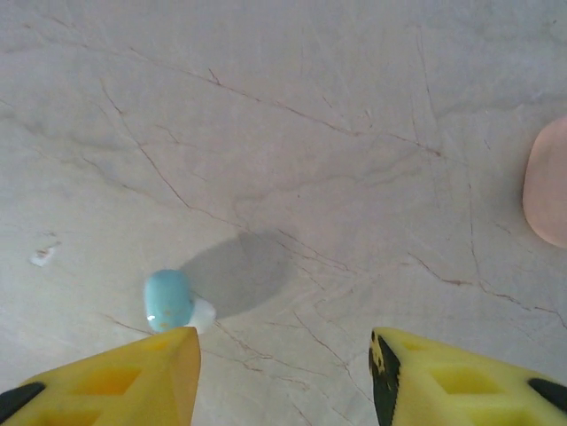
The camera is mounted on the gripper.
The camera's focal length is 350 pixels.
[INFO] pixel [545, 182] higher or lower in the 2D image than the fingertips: Higher.
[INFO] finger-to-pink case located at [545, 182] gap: 122 millimeters.
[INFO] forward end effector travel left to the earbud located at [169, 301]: 26 millimeters.
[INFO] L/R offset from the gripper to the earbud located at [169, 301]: Left: 39 millimeters.
